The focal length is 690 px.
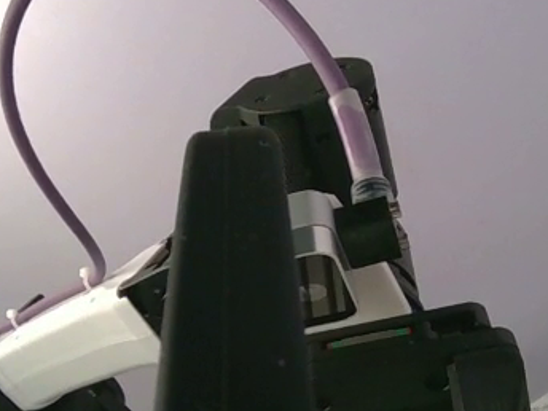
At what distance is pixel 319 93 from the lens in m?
0.273

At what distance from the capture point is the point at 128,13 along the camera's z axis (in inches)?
29.14

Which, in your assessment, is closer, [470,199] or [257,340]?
[257,340]

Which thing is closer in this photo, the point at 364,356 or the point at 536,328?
the point at 364,356

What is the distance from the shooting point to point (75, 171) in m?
0.784

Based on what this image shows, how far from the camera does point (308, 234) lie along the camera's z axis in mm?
190

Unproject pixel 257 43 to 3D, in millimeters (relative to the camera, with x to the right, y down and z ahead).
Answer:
(-19, -169, 746)

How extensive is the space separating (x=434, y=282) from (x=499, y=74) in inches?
9.50

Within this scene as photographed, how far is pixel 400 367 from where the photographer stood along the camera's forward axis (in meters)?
0.227

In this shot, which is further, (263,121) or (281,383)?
(263,121)

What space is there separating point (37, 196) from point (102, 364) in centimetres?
42.9

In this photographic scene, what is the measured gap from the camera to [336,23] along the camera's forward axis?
2.427 ft

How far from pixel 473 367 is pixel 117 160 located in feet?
2.050

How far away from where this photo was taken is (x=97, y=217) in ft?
2.618

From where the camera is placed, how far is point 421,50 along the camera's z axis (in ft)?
2.445

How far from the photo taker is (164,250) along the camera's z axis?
1.215ft

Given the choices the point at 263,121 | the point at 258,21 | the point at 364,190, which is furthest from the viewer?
the point at 258,21

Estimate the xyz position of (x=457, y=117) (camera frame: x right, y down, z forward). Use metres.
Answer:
(0.198, -0.094, 0.762)

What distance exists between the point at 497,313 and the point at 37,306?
565mm

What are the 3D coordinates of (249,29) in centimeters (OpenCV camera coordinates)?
(-2.7, -18.4, 74.2)

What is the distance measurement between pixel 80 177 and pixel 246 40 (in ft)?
0.797

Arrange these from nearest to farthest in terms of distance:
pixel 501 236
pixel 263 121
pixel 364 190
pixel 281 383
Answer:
pixel 281 383 < pixel 364 190 < pixel 263 121 < pixel 501 236

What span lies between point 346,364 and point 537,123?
60.7 centimetres
